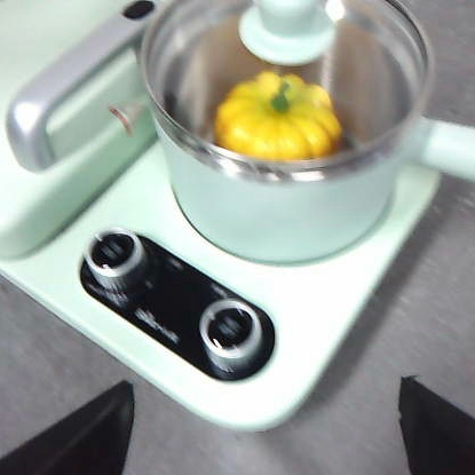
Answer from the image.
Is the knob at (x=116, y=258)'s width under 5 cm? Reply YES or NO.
YES.
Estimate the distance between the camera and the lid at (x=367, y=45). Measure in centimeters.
30.6 cm from the camera.
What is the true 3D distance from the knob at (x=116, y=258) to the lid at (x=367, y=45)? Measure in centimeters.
Straight line: 19.4 cm.
